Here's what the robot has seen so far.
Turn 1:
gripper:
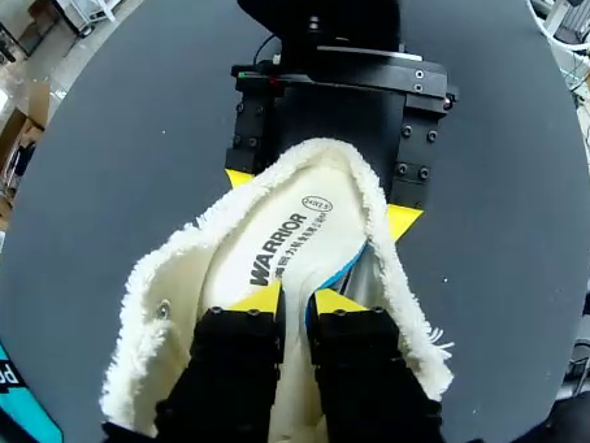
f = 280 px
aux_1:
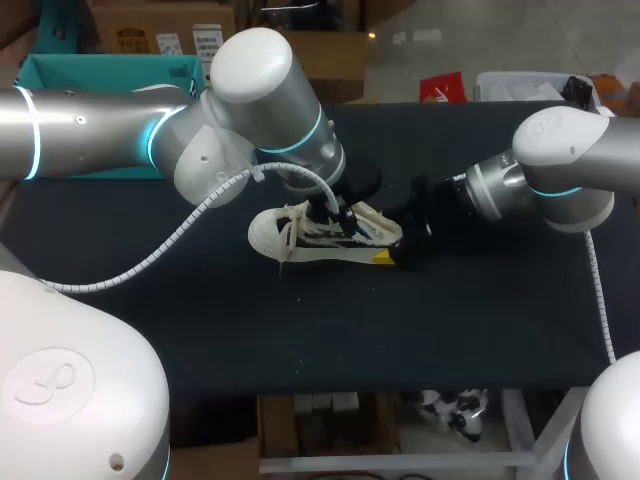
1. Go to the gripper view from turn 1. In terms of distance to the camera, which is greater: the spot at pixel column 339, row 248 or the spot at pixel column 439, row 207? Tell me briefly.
The spot at pixel column 439, row 207 is the more distant one.
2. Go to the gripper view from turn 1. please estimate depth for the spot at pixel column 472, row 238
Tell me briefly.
16 centimetres.
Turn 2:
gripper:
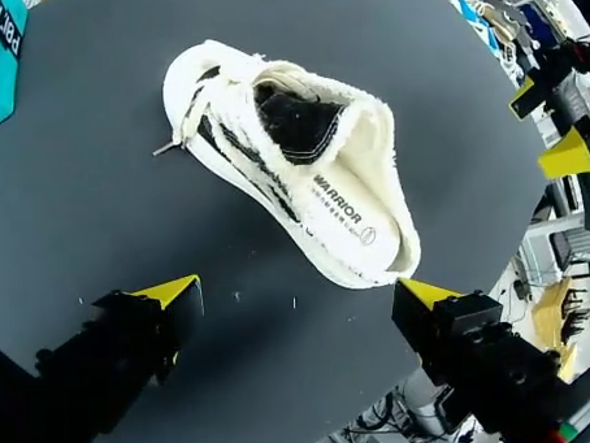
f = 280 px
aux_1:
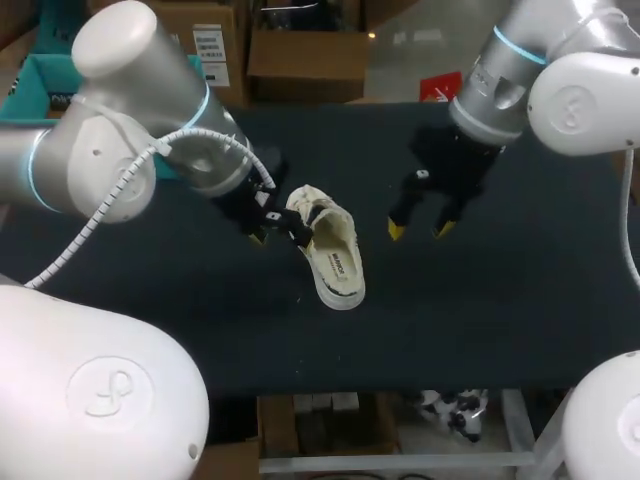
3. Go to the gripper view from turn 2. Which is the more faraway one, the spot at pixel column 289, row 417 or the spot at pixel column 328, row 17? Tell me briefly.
The more distant is the spot at pixel column 328, row 17.
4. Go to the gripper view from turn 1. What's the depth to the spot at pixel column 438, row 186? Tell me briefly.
18 centimetres or so.
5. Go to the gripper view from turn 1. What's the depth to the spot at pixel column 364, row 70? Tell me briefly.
It's 12 centimetres away.
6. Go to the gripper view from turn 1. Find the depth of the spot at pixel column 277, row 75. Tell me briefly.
Its depth is about 14 centimetres.
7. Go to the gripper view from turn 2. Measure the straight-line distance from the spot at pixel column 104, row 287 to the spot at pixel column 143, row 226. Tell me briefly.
roughly 6 centimetres
